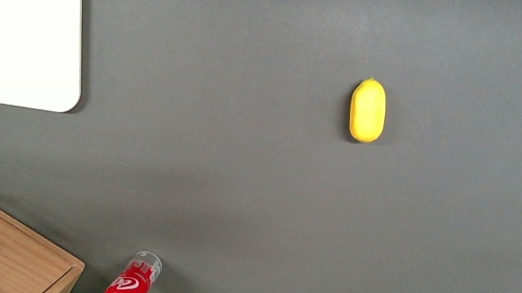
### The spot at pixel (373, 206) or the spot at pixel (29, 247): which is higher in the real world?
the spot at pixel (29, 247)

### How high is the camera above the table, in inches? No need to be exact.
22 inches

